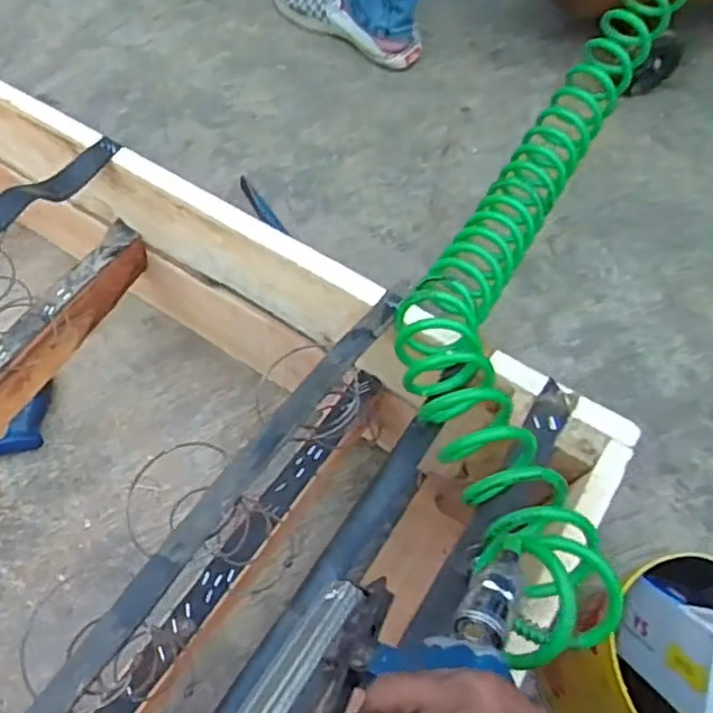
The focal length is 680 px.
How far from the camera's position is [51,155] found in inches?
25.90

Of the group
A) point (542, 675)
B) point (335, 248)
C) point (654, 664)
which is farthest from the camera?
point (335, 248)

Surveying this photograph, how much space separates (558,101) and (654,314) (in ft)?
0.975

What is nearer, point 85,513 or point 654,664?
point 654,664

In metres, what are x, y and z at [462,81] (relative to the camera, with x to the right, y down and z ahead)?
(0.147, -0.407, 1.042)

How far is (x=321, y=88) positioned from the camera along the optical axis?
40.65 inches

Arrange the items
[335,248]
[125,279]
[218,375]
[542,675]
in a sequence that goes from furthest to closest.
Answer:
[335,248], [218,375], [125,279], [542,675]

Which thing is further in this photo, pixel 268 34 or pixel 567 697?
pixel 268 34

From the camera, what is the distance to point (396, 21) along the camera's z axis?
0.984m

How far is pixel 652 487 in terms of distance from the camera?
2.532ft

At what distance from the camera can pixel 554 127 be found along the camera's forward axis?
69.8cm

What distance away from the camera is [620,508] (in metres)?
0.772

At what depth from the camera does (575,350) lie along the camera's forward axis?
2.759 ft

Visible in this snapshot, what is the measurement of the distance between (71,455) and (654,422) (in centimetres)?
65.1

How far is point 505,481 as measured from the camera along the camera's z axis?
1.412 ft

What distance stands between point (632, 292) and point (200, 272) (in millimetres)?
529

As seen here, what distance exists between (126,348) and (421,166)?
0.473 meters

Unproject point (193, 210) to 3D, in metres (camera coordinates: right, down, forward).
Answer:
(-0.149, -0.131, 0.596)

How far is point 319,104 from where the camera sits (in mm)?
989

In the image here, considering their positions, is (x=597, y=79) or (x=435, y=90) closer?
(x=597, y=79)

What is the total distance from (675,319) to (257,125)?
0.597 m

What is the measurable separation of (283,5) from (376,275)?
1.735 ft

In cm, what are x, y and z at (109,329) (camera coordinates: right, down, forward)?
(-30.2, -3.3, 78.8)
